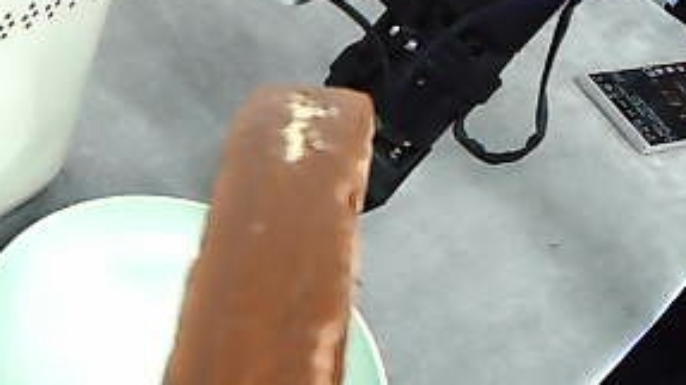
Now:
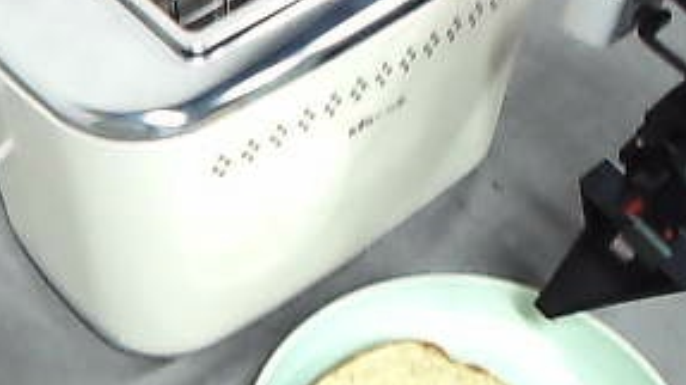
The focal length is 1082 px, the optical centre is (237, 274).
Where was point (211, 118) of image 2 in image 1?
out of view
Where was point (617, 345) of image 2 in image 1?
hidden
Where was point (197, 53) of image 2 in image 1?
out of view
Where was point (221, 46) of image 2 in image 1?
out of view
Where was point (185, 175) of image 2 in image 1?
out of view
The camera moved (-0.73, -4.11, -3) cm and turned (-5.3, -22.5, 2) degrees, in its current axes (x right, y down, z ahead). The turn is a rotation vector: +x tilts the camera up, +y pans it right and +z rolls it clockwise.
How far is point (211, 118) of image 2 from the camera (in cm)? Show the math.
Match in image 1: out of view, so can't triangulate
Estimated depth ~ 38.3 cm
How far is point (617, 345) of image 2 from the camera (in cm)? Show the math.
Match in image 1: hidden, so can't triangulate
Estimated depth ~ 51.2 cm
